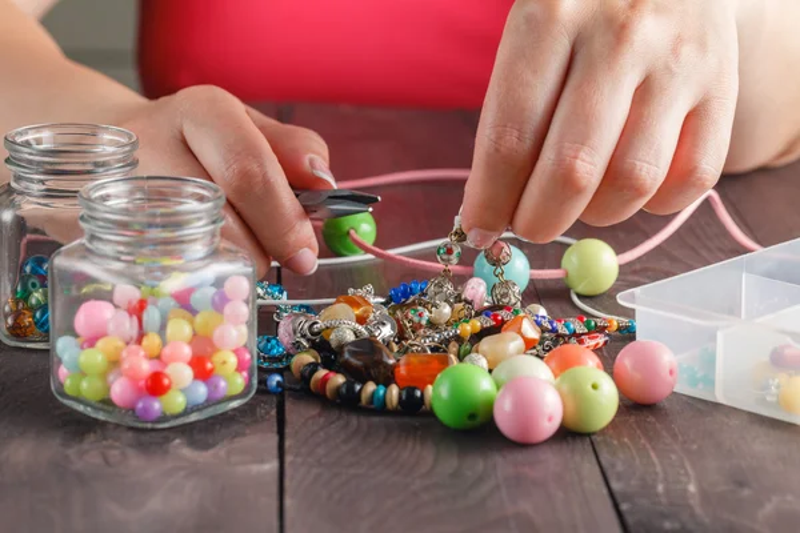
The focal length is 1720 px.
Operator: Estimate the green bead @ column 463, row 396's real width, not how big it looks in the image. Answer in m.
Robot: Just about 0.020 meters.
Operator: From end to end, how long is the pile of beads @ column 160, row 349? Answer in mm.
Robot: It measures roughly 58 millimeters.
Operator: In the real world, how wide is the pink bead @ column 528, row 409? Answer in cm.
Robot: Something like 2.0 centimeters.
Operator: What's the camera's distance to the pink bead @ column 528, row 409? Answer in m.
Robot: Around 0.486 meters.
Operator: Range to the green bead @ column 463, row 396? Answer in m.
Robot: It's roughly 0.496 meters from the lens.
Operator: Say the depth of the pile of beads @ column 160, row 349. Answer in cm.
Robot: Approximately 50.3 centimeters.
